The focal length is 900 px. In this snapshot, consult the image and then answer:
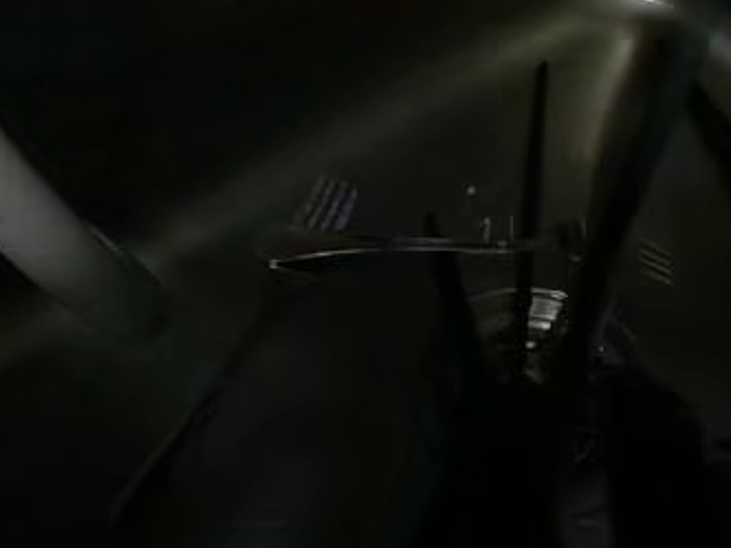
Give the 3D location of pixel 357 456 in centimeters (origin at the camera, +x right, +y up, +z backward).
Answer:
(-0.3, -7.4, -36.2)

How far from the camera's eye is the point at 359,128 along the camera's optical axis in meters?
0.437

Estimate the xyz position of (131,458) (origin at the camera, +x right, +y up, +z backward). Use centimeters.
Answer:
(-8.9, -7.1, -35.6)

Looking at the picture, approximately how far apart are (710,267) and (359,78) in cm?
18.8

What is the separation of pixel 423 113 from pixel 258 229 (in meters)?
0.104

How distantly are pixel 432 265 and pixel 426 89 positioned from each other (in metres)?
0.098

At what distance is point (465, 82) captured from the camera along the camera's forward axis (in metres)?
0.458

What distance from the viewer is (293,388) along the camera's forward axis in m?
0.378

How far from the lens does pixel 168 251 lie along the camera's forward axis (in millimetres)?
400

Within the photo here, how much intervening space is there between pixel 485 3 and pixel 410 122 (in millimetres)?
74

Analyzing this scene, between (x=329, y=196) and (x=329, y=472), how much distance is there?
5.22 inches

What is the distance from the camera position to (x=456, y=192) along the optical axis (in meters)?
0.430

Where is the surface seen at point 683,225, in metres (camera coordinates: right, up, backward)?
(0.152, 0.024, -0.411)

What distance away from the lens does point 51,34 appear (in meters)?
0.309

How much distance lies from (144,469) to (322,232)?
13.0cm

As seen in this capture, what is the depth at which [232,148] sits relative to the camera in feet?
1.334

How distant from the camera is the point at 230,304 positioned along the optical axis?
15.58 inches

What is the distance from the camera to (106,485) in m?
0.349
